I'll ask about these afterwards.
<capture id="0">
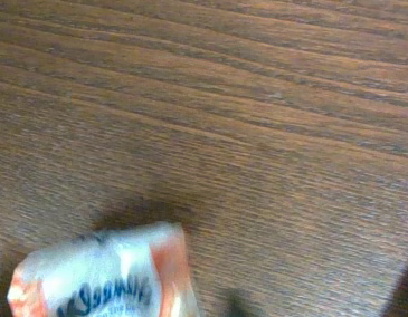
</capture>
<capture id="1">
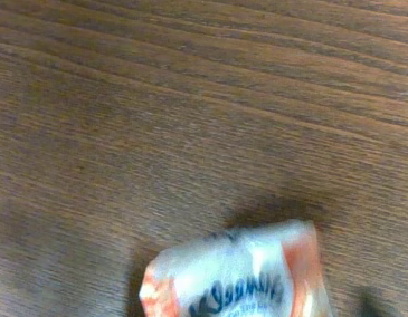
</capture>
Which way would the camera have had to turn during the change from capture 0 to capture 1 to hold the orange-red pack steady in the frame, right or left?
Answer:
right
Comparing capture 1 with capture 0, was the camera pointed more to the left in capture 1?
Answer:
yes
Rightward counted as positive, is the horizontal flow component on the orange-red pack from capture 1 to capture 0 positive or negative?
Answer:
negative
